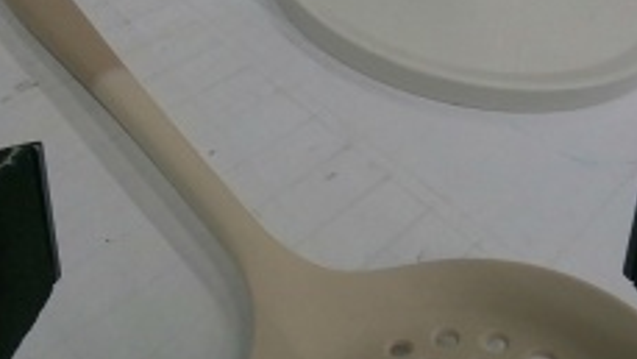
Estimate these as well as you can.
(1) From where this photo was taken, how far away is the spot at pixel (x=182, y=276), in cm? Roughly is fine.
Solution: ~19 cm
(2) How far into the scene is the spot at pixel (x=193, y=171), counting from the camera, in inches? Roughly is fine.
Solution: ~8 in
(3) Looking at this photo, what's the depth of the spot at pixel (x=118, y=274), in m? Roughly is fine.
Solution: ~0.18 m
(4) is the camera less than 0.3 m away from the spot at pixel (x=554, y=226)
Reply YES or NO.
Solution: YES
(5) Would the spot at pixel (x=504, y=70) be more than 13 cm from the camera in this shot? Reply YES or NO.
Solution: YES
